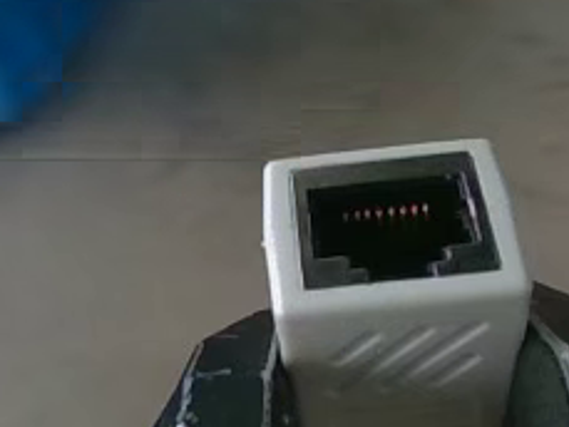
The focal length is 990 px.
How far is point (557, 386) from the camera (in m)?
0.07
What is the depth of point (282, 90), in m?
0.16
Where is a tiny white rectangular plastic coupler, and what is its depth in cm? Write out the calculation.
Position in the image: (396, 319)
Opposite edges: (278, 343), (527, 312)
Span in the image = √((527 − 278)² + (343 − 312)²) = 251 px
Physical span ≈ 2.0 cm
Distance from the camera = focal length × physical span ÷ span in the image = 990 × 2.0 ÷ 251 = 7.9 cm
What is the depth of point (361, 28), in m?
0.17
